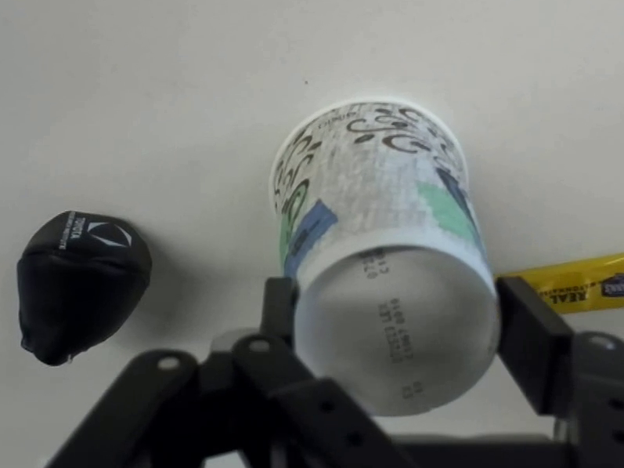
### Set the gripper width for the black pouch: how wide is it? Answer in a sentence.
I'd say 2.0 inches.

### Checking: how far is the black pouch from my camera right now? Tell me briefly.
Maybe 9.1 inches.

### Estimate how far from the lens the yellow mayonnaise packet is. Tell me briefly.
Depth: 10.7 inches.

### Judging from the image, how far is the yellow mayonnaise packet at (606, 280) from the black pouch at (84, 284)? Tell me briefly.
Around 9.3 inches, point to point.

